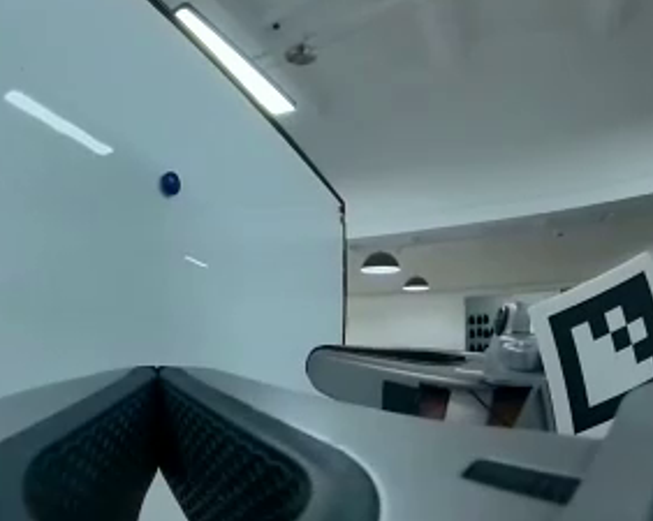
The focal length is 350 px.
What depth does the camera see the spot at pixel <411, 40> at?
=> 2.85 meters
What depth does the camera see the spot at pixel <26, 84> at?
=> 0.20 meters
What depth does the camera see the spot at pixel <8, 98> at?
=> 0.18 meters
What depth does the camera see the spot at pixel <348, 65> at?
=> 3.10 meters
